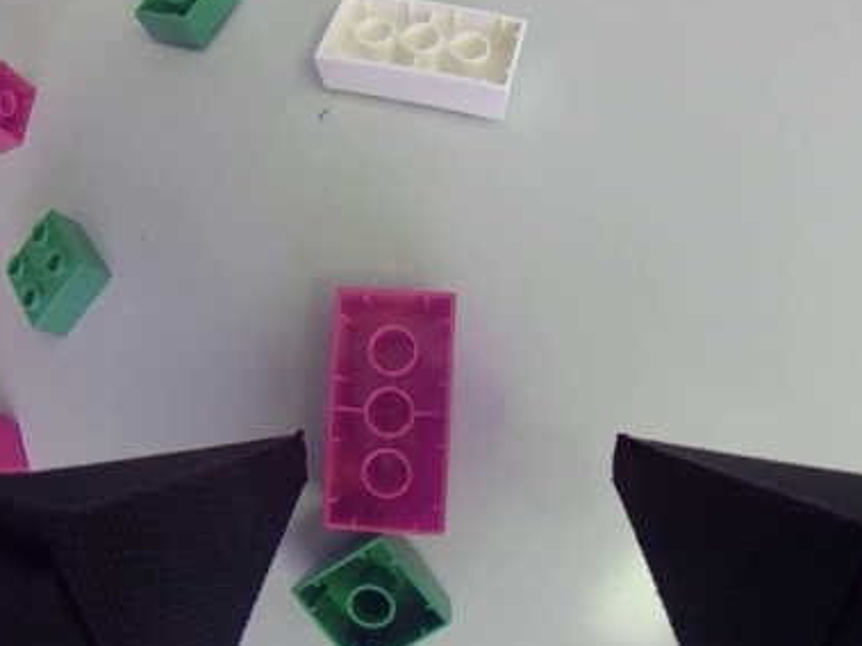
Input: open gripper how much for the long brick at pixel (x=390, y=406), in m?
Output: 0.031
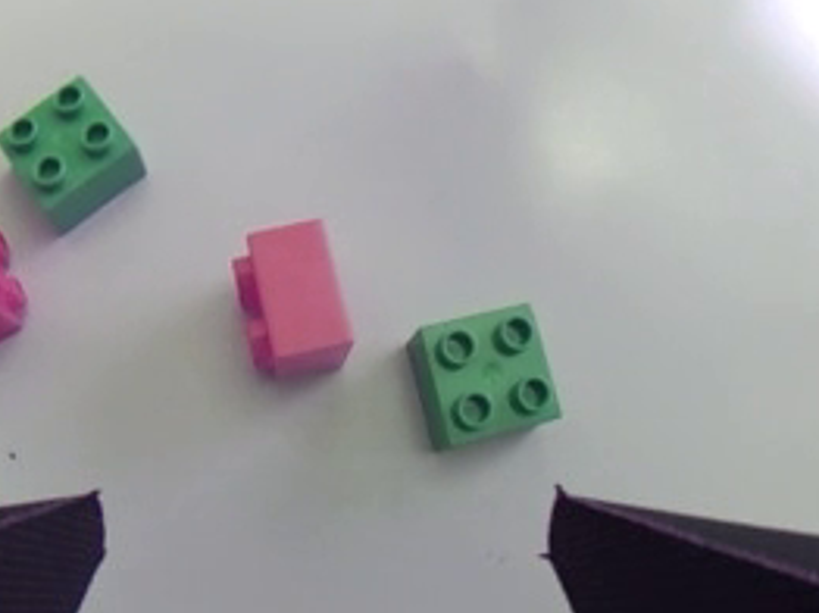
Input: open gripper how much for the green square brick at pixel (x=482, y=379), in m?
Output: 0.033
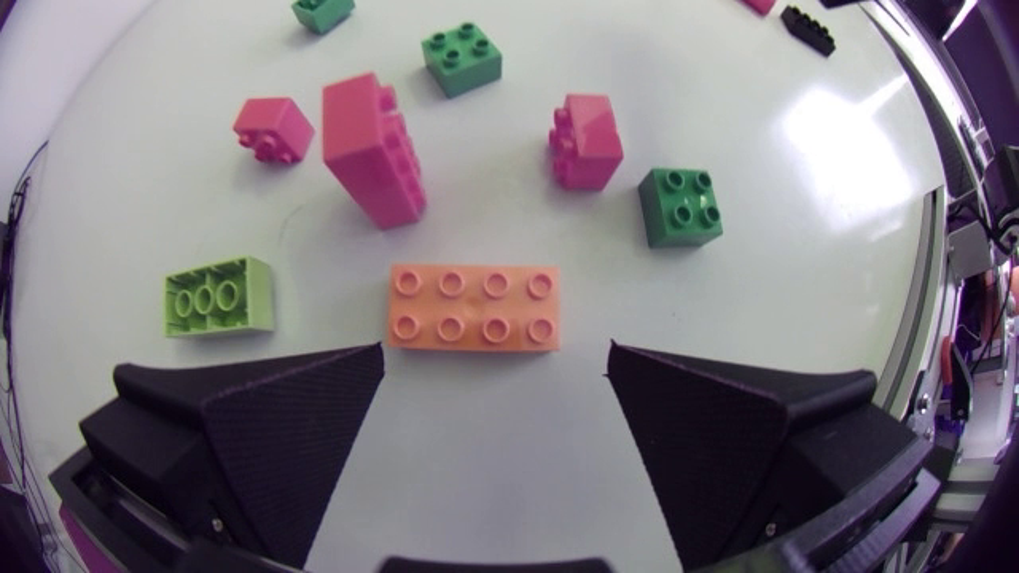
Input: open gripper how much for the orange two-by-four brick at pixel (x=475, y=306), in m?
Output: 0.030
